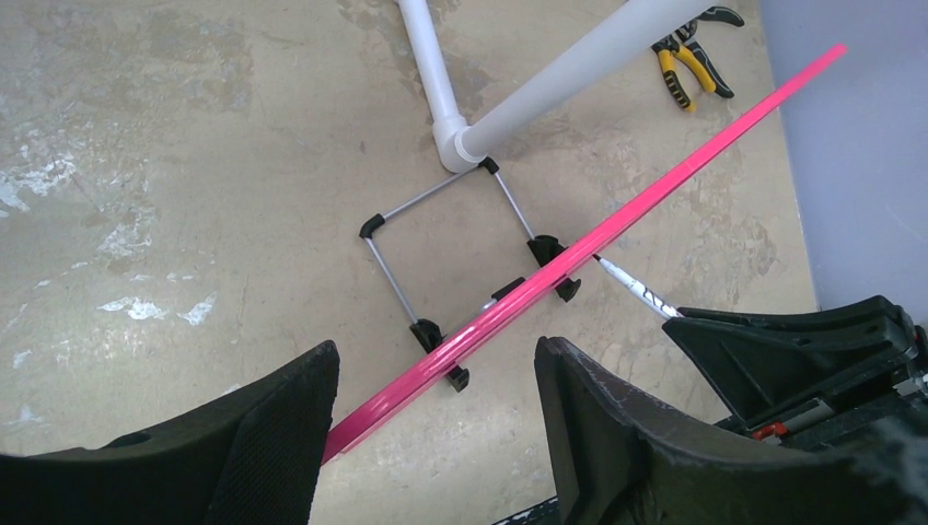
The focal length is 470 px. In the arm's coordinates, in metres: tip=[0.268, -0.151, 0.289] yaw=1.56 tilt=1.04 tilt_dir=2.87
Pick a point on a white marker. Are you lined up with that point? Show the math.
White marker: pixel (662, 306)
Going straight down, the gripper lands at: (326, 337)
Error right in the picture ≈ 0.205 m
Error up in the picture ≈ 0.022 m
Picture right, in the arm's axes = (cos(yaw), sin(yaw)) = (cos(1.56), sin(1.56)) = (0.011, 1.000)
Picture up, in the arm's axes = (-sin(yaw), cos(yaw)) = (-1.000, 0.011)
Move = error right · picture right + error up · picture up = 0.205 · (0.011, 1.000) + 0.022 · (-1.000, 0.011) = (-0.020, 0.205) m
Goal = tip + move = (0.268, -0.151) + (-0.020, 0.205) = (0.248, 0.054) m
Distance to move = √((-0.020)² + 0.205²) = 0.206 m
Lined up (within 0.02 m)? 0.206 ≥ 0.02, so no
